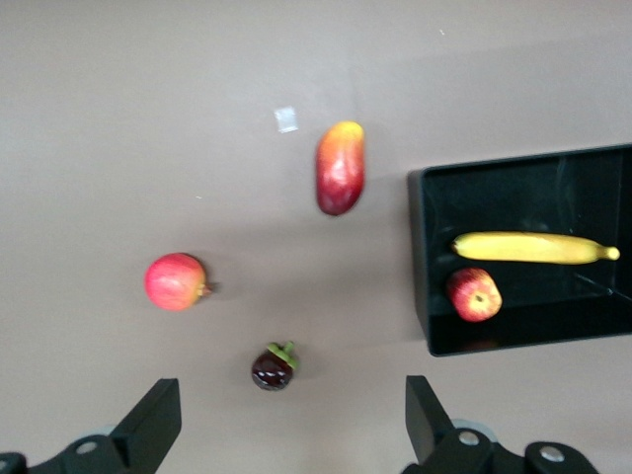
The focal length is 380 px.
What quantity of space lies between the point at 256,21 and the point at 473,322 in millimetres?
506

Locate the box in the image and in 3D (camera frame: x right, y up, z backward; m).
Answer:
(513, 187), at (0.276, 0.077, -0.538)

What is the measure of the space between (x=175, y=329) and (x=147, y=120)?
11.98 inches

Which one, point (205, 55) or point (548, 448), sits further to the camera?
point (205, 55)

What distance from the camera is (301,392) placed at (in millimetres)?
608

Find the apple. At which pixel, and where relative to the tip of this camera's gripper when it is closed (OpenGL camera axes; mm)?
[474, 294], offset (218, -9, -344)

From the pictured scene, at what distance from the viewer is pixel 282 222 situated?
1.782 feet

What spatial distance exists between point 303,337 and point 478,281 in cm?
26.5

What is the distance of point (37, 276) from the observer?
0.560 meters

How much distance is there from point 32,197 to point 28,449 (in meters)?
0.424

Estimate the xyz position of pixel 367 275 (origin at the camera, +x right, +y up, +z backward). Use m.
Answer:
(0.072, -0.050, -0.565)

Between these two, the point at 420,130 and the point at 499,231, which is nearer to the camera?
the point at 420,130

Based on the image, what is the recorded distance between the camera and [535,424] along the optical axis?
0.627 meters

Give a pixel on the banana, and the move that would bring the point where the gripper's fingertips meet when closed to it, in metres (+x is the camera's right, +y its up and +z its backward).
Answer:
(533,247), offset (0.301, 0.054, -0.351)

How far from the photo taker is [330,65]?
0.497 meters

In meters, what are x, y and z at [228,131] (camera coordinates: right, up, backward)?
(-0.122, 0.147, -0.515)

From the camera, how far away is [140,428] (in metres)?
0.117

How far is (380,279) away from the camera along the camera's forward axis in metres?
0.567

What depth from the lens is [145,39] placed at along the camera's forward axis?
19.21 inches

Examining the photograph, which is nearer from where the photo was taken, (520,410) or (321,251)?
(321,251)
